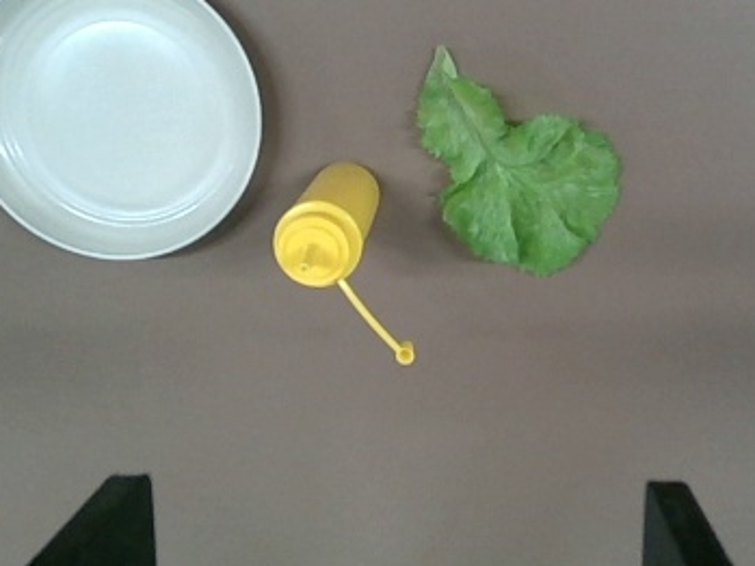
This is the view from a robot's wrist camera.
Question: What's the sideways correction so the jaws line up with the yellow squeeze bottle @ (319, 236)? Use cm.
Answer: Left 6.0 cm.

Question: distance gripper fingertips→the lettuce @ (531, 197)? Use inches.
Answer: 16.5 in.

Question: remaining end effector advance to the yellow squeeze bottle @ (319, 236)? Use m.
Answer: 0.274 m.

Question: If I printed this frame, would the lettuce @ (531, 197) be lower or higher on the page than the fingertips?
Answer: Higher.

